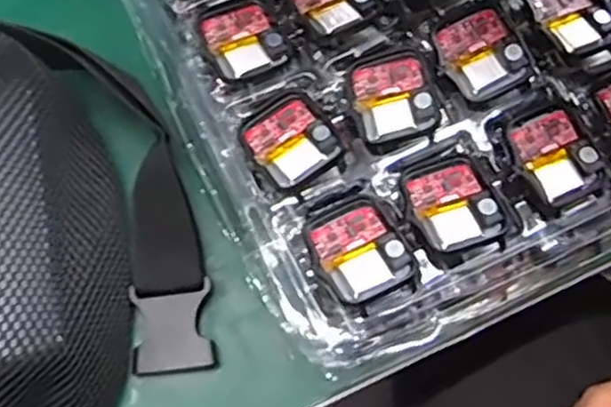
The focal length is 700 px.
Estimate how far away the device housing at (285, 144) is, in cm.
30.5
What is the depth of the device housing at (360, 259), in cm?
28.7
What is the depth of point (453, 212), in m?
0.294
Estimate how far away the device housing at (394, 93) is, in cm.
31.2
